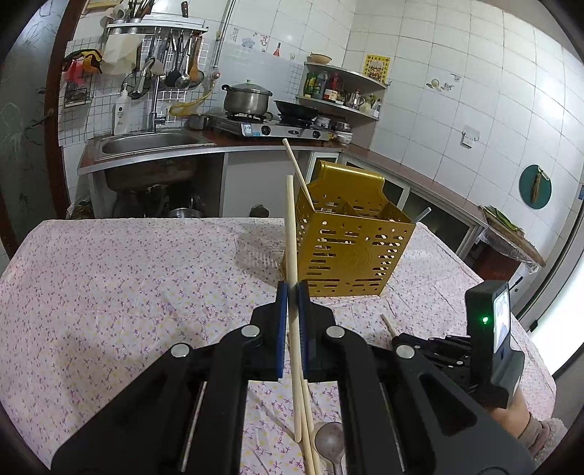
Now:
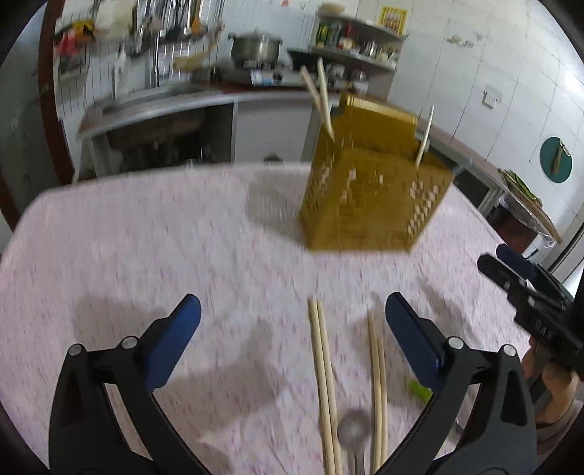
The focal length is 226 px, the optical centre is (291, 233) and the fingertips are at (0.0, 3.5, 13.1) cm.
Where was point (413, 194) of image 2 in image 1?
[377, 245]
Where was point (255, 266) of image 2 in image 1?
[243, 306]
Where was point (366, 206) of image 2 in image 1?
[337, 258]
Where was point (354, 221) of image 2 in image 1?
[327, 270]
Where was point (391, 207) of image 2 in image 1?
[359, 257]
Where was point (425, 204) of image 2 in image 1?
[391, 253]
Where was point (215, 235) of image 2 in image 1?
[208, 277]
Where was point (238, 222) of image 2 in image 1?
[228, 268]
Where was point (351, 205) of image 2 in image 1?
[323, 257]
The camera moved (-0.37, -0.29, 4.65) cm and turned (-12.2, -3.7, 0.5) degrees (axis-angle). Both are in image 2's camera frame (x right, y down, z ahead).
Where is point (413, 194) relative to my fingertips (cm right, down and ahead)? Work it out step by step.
Match in image 1: (377, 245)
Lens distortion: too large to triangulate
Estimated depth ≈ 21.6 cm
Right of the camera ≈ 13.1 cm
Down from the camera ≈ -4.2 cm
Offset = (right, down, depth) − fingertips = (13.1, -4.2, 21.6) − (0.0, 3.5, 13.1) = (13.1, -7.7, 8.5) cm
Would closing now pinch that exact spot? no
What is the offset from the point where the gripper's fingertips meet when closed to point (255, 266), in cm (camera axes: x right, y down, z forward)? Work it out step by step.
Match in image 1: (243, 306)
Lens distortion: too large to triangulate
Estimated depth ≈ 23.3 cm
Right of the camera = (x − centre x) × depth / focal length = (255 − 291) × 23.3 / 226 = -3.7 cm
Down from the camera = (y − centre y) × depth / focal length = (266 − 233) × 23.3 / 226 = 3.4 cm
Offset = (right, down, depth) − fingertips = (-3.7, 3.4, 23.3) − (0.0, 3.5, 13.1) = (-3.7, -0.1, 10.2) cm
Would closing now pinch that exact spot? no
